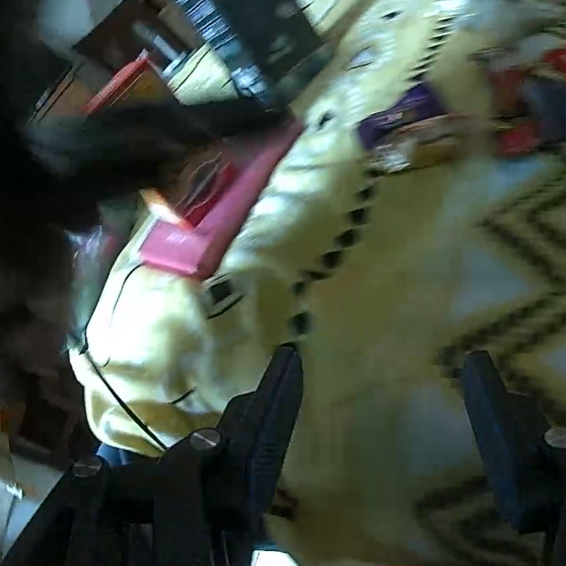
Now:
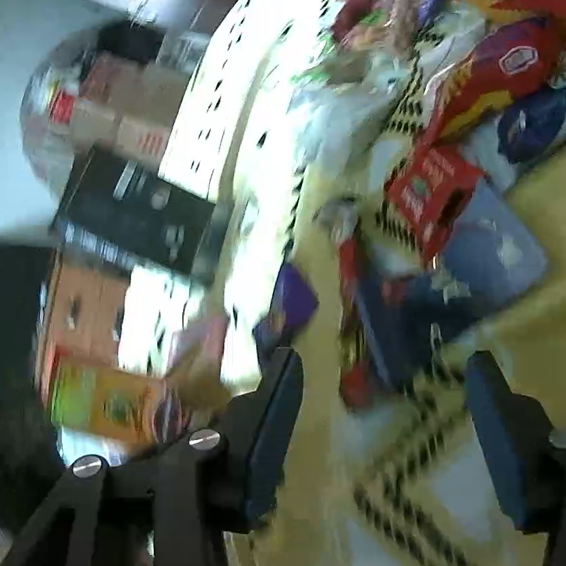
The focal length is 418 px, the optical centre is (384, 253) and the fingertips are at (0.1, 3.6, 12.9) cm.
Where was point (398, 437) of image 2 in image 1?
[539, 186]
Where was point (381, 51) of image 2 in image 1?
out of view
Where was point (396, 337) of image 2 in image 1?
[554, 117]
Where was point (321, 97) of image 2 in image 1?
out of view
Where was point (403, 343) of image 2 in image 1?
[560, 121]
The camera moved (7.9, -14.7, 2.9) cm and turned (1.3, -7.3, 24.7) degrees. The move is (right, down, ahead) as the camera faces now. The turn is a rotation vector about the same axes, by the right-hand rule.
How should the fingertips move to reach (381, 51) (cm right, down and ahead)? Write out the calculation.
In image 1: out of view, so can't triangulate
Estimated depth ≈ 28.2 cm
Right of the camera ≈ -0.2 cm
Down from the camera ≈ -14.9 cm
From the fingertips = (right, down, depth) - fingertips = (-0.2, -14.9, 28.2) - (0.1, 3.6, 12.9) = (-0.3, -18.5, 15.3) cm
Is that point where the fingertips would close? no
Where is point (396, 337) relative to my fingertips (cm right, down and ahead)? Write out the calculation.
In image 1: (554, 117)
Lens distortion: too large to triangulate
Estimated depth ≈ 17.0 cm
Right of the camera = (x - centre x) * depth / focal length = (396 - 384) * 17.0 / 418 = 0.5 cm
Down from the camera = (y - centre y) * depth / focal length = (337 - 253) * 17.0 / 418 = 3.4 cm
From the fingertips = (right, down, depth) - fingertips = (0.5, 3.4, 17.0) - (0.1, 3.6, 12.9) = (0.4, -0.2, 4.1) cm
Is that point where the fingertips would close? no
